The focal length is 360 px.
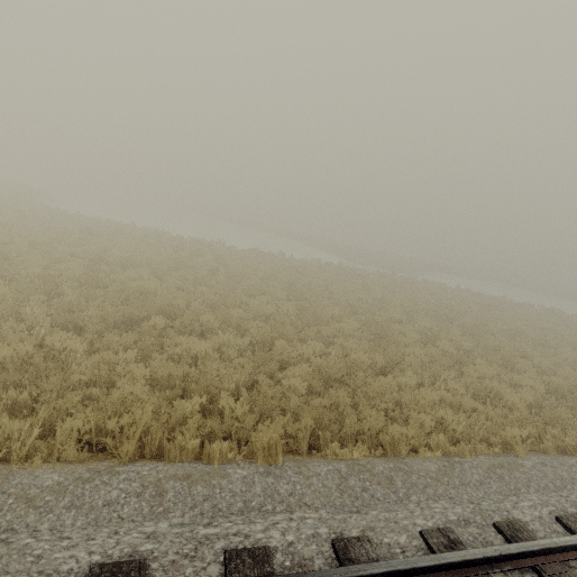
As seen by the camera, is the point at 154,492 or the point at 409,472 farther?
the point at 409,472

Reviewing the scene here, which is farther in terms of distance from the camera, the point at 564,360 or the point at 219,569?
the point at 564,360

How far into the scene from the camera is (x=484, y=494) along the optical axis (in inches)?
200

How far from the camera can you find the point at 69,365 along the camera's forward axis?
22.8ft

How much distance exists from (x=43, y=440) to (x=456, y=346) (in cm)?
1236

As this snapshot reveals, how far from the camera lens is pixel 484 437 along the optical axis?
7.36 m

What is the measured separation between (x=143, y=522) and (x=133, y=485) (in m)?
0.52

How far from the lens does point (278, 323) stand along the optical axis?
10638 mm

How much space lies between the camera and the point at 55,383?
5.93m

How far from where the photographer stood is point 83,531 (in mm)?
3503

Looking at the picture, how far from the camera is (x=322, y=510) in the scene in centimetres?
427

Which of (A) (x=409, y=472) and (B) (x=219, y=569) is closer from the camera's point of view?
(B) (x=219, y=569)

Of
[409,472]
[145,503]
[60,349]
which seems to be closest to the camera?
[145,503]

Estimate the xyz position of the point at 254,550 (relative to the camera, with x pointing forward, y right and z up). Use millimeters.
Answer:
(3437, -306, -2435)

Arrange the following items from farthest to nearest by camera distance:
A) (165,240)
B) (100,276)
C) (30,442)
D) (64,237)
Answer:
(165,240) > (64,237) > (100,276) > (30,442)

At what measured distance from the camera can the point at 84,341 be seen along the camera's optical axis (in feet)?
26.1

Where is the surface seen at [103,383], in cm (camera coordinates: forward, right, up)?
(683, -335, -173)

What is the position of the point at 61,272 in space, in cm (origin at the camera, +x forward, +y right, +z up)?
(1262, -764, 57)

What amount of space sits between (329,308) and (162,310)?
7.05 m
